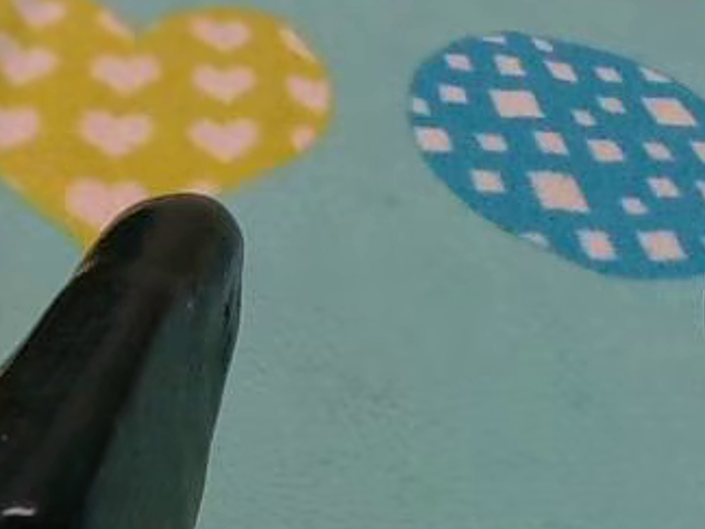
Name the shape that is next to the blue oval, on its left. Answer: A yellow heart is to the left of the blue oval.
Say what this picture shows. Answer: It shows a close-up of a dark gripper finger in front of a blue-green surface decorated with a yellow heart and a blue oval.
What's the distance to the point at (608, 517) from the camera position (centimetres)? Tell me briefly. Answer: 19.9 cm from the camera.
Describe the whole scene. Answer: A pale blue-green surface has two patterned shapes on it: a yellow heart covered in small pink hearts and a blue oval covered in pale pink squares. A dark, rounded gripper finger reaches in from the lower left and covers the bottom of the heart.
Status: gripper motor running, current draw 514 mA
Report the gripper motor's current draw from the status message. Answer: The gripper motor's current draw is 514 mA.
